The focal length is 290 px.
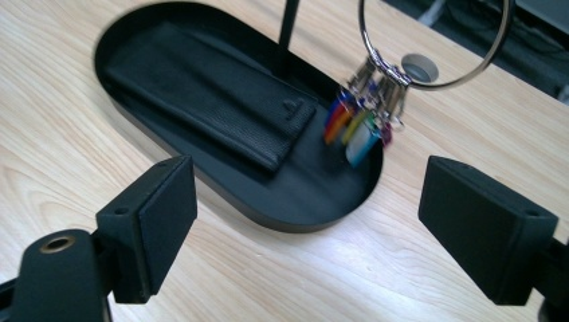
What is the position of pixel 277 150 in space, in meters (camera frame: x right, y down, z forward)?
(-0.006, -0.009, 0.258)

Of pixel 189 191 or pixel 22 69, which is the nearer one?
pixel 189 191

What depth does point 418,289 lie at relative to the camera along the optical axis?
9.50 inches

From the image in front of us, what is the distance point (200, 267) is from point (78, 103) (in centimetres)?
19.3

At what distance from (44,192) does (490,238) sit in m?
0.290

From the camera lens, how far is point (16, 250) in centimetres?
21.1

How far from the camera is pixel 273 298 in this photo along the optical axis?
0.727 ft

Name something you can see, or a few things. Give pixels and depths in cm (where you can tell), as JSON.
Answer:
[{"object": "black oval tray", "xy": [295, 222]}, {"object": "black leather case", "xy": [208, 94], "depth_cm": 27.4}]

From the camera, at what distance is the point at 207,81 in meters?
0.282

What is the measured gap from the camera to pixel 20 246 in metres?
0.212

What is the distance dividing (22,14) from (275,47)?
27.4cm

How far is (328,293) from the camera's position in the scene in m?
0.229

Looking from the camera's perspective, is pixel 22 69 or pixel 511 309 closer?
pixel 511 309

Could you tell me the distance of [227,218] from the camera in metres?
0.244

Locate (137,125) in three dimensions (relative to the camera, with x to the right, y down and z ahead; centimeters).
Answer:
(-13.0, -3.1, 25.9)

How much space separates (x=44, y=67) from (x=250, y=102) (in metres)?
0.206

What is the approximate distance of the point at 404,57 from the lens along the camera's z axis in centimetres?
36.9
